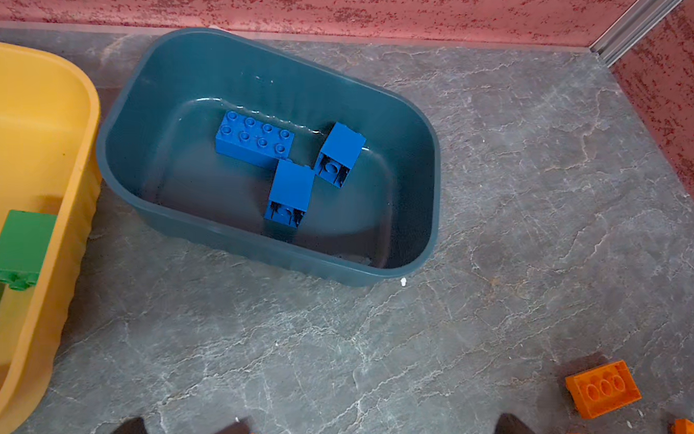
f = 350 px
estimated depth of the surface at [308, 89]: 320 millimetres
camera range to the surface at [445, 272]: 336 millimetres
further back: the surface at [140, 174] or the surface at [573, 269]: the surface at [573, 269]
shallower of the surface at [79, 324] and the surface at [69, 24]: the surface at [79, 324]
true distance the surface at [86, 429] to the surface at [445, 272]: 298 millimetres
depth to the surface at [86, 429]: 203 millimetres
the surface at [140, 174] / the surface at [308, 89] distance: 157 millimetres
